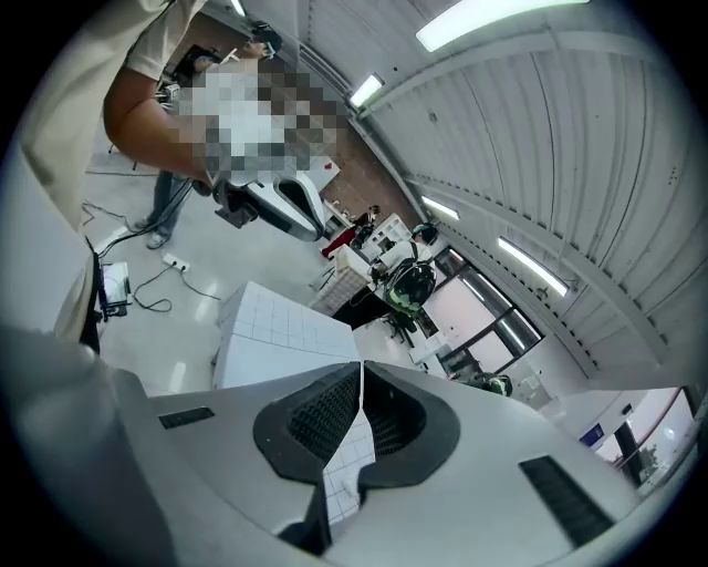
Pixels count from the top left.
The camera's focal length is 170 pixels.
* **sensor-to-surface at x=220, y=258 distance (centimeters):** 144
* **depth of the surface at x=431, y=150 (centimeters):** 234
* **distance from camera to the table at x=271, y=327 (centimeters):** 55
